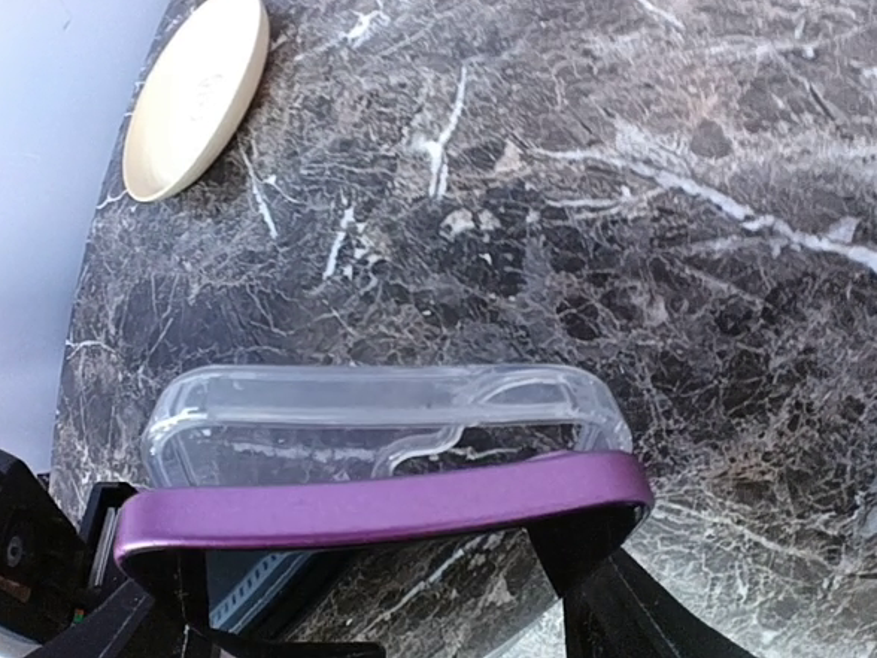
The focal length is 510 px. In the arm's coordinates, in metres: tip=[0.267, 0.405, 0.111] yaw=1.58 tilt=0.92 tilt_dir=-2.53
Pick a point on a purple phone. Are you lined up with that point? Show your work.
Purple phone: at (387, 508)
Spot straight below the gripper: (387, 562)
Offset right in the picture ≈ 0.026 m
Offset up in the picture ≈ 0.017 m
Picture right, in the arm's axes = (cos(yaw), sin(yaw)) = (cos(1.58), sin(1.58)) = (-0.009, 1.000)
Picture up, in the arm's axes = (-sin(yaw), cos(yaw)) = (-1.000, -0.009)
Move = offset right × picture right + offset up × picture up = 0.026 × (-0.009, 1.000) + 0.017 × (-1.000, -0.009) = (-0.017, 0.026) m
Goal = tip + move = (0.267, 0.405) + (-0.017, 0.026) = (0.250, 0.431) m
Distance to move = √((-0.017)² + 0.026²) = 0.031 m
Lined up (within 0.02 m)? 0.031 ≥ 0.02, so no
